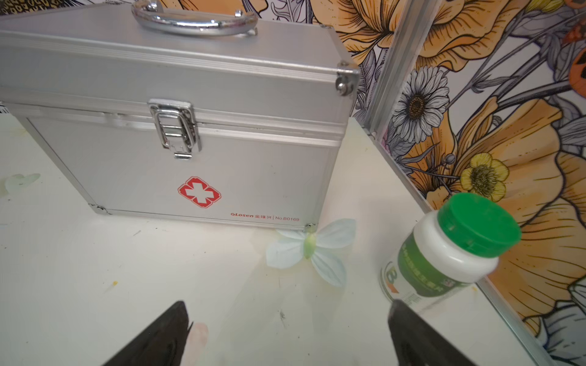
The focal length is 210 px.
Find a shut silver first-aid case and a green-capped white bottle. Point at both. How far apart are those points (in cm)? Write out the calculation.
Shut silver first-aid case: at (178, 127), depth ≈ 15.4 cm
Green-capped white bottle: at (450, 253), depth ≈ 13.7 cm
Offset in the image plane ≈ 20.9 cm
Depth offset = 15.4 - 13.7 = 1.7 cm
Distance = √(offset in the image plane² + depth offset²) = √(20.9² + 1.7²) = 21.0 cm
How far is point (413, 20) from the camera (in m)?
0.36
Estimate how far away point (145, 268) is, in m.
0.20
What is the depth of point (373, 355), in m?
0.17
